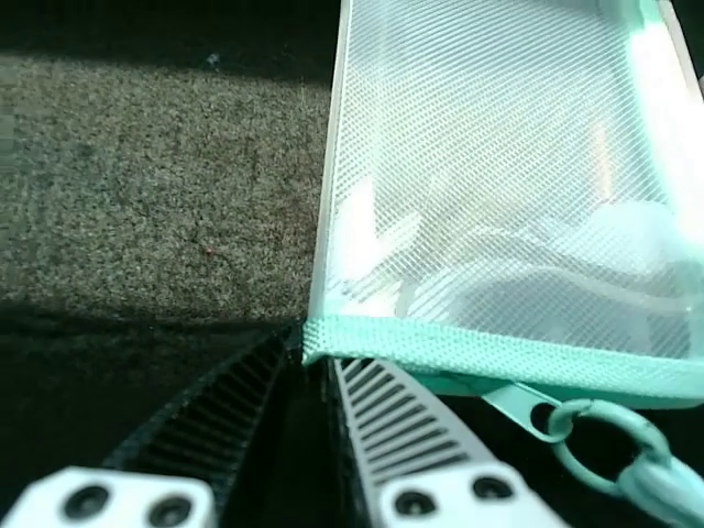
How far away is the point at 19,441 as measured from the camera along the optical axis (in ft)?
0.491

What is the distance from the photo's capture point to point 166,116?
0.648ft

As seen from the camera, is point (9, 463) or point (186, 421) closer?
point (186, 421)

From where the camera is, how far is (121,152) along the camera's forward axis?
0.190 metres

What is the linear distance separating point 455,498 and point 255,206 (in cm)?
14.1

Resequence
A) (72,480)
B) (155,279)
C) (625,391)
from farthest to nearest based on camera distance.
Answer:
(155,279) → (625,391) → (72,480)

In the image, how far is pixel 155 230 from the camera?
0.181 meters

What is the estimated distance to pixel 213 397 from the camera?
0.326 feet

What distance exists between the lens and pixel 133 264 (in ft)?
0.577

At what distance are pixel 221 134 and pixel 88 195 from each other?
2.12 inches

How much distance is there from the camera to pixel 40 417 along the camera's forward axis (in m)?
0.152

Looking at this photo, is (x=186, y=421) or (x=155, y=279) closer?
(x=186, y=421)

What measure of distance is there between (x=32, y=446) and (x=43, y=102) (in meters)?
0.128

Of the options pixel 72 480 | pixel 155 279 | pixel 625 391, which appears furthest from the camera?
pixel 155 279

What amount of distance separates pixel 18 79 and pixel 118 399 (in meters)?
0.135

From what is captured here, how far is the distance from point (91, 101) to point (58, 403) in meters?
0.116

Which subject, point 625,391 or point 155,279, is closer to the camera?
point 625,391

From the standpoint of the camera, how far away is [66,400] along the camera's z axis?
0.505ft

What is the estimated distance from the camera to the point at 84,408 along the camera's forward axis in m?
0.154

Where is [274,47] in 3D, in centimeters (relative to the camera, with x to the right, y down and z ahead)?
(-3.6, -9.8, 21.6)

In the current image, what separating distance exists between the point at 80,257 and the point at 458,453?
0.490 feet

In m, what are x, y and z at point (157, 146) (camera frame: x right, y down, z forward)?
(-0.077, -0.050, 0.193)

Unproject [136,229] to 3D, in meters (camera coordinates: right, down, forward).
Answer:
(-0.080, -0.017, 0.181)
